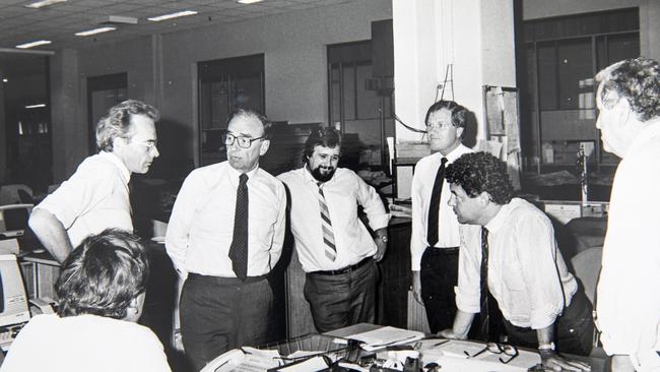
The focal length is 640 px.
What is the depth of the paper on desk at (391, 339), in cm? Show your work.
Edges: (347, 338), (425, 335)
True size across the line of sight ~ 30.5 cm
Size in pixels = sqrt((425 - 347)**2 + (338 - 335)**2) = 78 px
Distance from the camera = focal length * true size / size in pixels = 640 * 30.5 / 78 = 250.3 cm
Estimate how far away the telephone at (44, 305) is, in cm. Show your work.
Edges: (30, 307), (55, 304)
True size across the line of sight ~ 14.1 cm
Size in pixels = sqrt((55 - 30)**2 + (307 - 304)**2) = 25 px
Distance from the camera = focal length * true size / size in pixels = 640 * 14.1 / 25 = 361.0 cm
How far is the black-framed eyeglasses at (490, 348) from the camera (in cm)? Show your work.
Edges: (465, 351), (514, 358)
True size across the line of sight ~ 18.1 cm
Size in pixels = sqrt((514 - 465)**2 + (358 - 351)**2) = 49 px
Distance from the camera = focal length * true size / size in pixels = 640 * 18.1 / 49 = 236.4 cm
